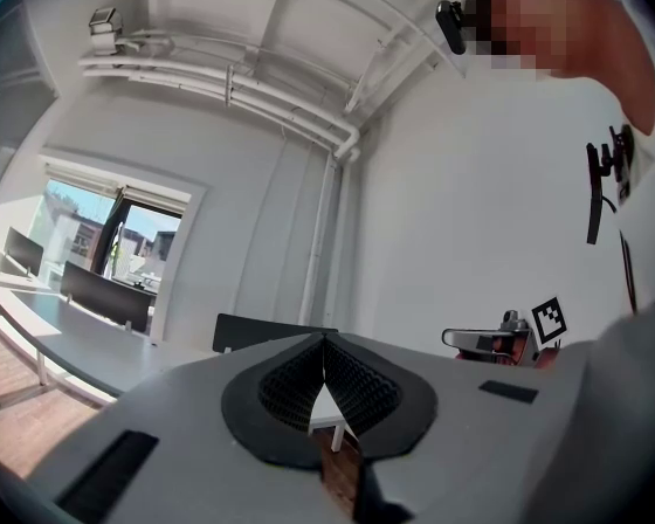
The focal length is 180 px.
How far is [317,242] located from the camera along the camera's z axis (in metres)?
1.515

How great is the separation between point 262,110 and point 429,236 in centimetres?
191.5

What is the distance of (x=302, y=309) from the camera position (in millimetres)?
1378

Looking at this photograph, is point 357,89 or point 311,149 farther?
point 311,149

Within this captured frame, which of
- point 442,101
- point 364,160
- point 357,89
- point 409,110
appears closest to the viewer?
point 442,101

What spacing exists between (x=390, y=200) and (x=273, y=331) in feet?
4.670

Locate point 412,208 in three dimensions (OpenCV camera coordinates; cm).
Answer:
(66.6, -40.9, 127.0)

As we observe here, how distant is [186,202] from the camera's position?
1.205m

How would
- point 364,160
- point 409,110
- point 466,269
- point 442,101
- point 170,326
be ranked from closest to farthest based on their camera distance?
1. point 466,269
2. point 170,326
3. point 442,101
4. point 409,110
5. point 364,160

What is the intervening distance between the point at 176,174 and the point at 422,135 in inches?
84.84

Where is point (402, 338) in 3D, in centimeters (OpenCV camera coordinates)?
(50.7, 52.2, 110.6)

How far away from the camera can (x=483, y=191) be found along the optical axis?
0.795 meters

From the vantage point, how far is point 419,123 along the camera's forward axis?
4.245ft

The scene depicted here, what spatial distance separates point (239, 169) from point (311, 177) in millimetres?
722

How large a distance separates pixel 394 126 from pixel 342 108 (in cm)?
70.0

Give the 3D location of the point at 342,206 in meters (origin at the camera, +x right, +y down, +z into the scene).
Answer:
(0.151, -0.567, 1.740)

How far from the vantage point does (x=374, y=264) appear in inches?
59.34

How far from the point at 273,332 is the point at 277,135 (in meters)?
1.876

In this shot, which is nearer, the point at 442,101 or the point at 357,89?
the point at 442,101

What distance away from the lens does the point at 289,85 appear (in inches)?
59.21

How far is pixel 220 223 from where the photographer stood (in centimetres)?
122.4

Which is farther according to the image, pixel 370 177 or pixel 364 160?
pixel 364 160

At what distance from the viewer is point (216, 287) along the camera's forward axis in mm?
1163
